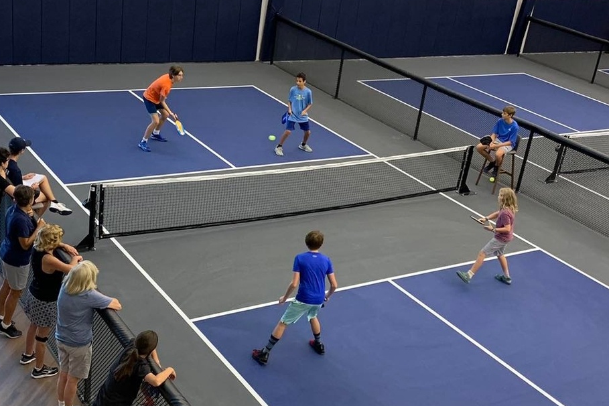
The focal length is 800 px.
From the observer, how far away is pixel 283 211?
42.9 ft

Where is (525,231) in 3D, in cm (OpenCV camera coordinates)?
(380, 49, 1390)

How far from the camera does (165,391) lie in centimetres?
610

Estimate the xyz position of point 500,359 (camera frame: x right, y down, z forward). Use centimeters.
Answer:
(241, 193, 992)

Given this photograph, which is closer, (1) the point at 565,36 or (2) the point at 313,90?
(2) the point at 313,90

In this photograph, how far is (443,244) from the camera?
41.8 feet

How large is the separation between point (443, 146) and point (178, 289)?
861 cm

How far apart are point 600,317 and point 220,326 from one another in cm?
543

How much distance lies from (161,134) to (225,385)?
26.5ft

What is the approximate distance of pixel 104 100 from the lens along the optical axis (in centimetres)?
1706

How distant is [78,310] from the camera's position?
6.91m

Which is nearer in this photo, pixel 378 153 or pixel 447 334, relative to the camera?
pixel 447 334

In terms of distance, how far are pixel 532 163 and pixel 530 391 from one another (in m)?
8.28

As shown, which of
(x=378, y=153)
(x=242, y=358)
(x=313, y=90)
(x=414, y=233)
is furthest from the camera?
(x=313, y=90)

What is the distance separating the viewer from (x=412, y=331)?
10182mm

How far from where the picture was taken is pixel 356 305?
10579mm

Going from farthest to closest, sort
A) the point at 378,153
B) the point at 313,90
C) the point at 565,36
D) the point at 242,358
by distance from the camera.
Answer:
the point at 565,36 > the point at 313,90 > the point at 378,153 > the point at 242,358

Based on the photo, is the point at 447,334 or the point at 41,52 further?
the point at 41,52

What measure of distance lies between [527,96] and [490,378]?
14.5 m

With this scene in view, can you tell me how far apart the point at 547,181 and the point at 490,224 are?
4.64m

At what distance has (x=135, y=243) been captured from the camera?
36.9ft

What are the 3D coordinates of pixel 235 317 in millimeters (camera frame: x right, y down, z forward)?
(-857, 1418, 9922)

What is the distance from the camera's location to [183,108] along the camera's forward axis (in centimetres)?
1732
